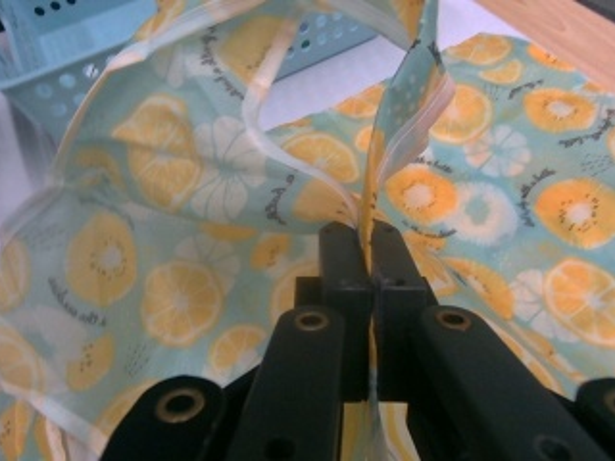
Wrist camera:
What is the distance between the bag at pixel column 527, row 221 and the surface at column 452, row 362, measured point to point in m? Digits only.
Answer:
0.217
What's the distance to the bag at pixel column 527, row 221 from the camera position in m? Digits only.
Answer:
0.246
distance camera the surface at column 35, row 83
[m] Digits only.
Answer:
0.246
Less than 0.55 metres from the camera: is that where the surface at column 460, row 139 is?
Answer:
yes
Estimate depth: the surface at column 452, row 362. [m] Digits only.
Answer:
0.061
What's the camera-distance offset of the surface at column 216, row 267 beyond the surface at column 245, row 433 in m? Digits only.
Answer:
0.201
